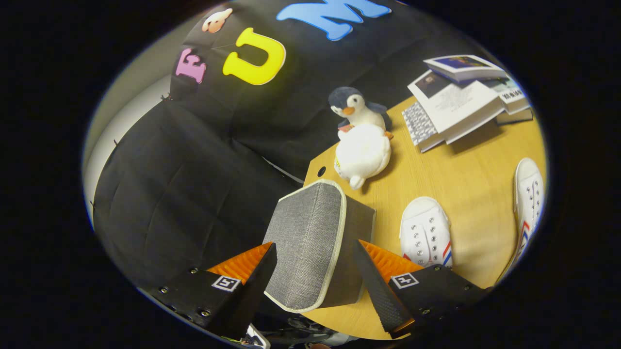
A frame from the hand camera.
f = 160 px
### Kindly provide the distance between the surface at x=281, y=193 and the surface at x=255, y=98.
737 millimeters

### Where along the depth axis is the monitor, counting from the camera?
not found

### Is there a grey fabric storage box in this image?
yes

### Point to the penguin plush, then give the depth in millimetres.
x=357, y=108, 383 millimeters

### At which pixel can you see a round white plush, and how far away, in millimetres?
x=363, y=152, 365 millimeters

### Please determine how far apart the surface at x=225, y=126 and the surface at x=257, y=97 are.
441 millimeters

